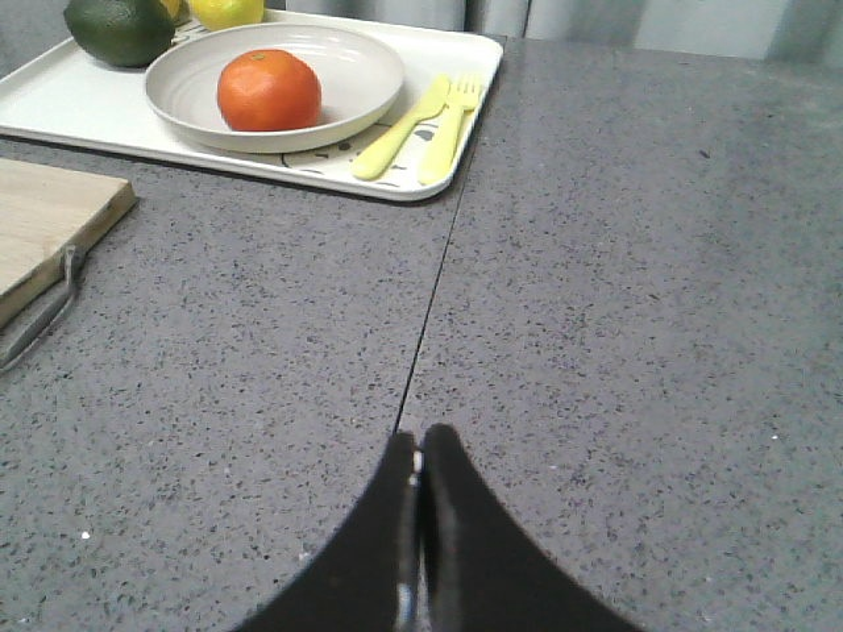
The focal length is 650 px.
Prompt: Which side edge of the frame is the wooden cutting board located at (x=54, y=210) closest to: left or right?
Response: Left

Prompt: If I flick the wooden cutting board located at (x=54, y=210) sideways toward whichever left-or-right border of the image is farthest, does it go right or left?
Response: Right

